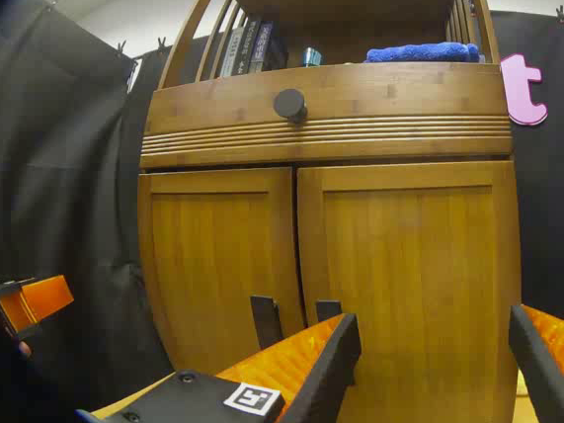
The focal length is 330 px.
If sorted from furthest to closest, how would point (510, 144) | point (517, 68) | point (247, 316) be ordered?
1. point (517, 68)
2. point (247, 316)
3. point (510, 144)

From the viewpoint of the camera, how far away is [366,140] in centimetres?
36.6

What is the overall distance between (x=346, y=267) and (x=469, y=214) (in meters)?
0.169

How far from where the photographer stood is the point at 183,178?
18.33 inches

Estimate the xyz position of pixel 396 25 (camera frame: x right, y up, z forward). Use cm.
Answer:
(30.7, 68.2, 79.8)

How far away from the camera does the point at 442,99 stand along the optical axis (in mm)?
336

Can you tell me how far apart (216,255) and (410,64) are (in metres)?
0.405

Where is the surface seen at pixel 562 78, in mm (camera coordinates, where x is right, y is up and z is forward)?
(961, 556, 687)

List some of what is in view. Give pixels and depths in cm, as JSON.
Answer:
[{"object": "shoe cabinet", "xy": [328, 211], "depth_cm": 38.3}, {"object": "round dark knob", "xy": [289, 104], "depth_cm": 37.2}, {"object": "blue towel", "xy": [422, 52], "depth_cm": 37.4}]

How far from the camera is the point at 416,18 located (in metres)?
0.731

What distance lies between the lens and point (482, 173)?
309 mm

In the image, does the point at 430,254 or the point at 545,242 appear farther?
the point at 545,242

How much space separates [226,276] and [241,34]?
84.7 cm

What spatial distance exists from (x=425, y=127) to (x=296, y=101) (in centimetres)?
16.6

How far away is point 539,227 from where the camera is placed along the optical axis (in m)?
0.786

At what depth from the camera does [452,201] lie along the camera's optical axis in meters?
0.327

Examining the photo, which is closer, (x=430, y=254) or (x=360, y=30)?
(x=430, y=254)

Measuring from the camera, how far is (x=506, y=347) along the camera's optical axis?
303 millimetres
